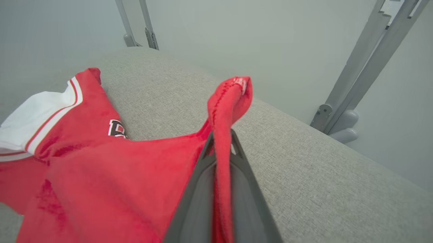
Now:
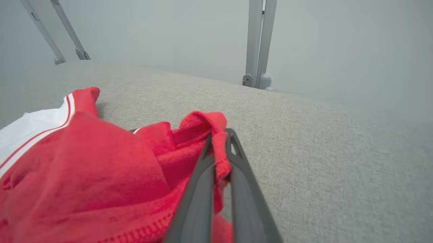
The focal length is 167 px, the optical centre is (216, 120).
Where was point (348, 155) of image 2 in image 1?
out of view
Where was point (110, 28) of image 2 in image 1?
[181, 13]
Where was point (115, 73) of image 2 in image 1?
[176, 79]
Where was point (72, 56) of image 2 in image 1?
[140, 35]
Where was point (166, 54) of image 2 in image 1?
[233, 53]
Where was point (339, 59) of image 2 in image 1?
out of view
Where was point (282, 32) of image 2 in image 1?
[405, 64]
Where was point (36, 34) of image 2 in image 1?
[112, 8]
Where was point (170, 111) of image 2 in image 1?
hidden
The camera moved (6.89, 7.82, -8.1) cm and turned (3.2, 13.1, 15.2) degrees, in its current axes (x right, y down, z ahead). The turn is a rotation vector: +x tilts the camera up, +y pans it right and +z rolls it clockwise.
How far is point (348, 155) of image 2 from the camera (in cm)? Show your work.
Same point in image 1: out of view, so can't triangulate
Depth by eye ≈ 18.6 cm
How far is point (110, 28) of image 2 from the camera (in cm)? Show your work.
Same point in image 1: (181, 13)
Lens distortion: small
Without the rotation = (181, 13) rotated by (-3.2, -13.1, -15.2) degrees = (112, 35)
Parallax in y = 35 − 28 = 7 px, too small to triangulate
Depth by eye ≈ 74.7 cm
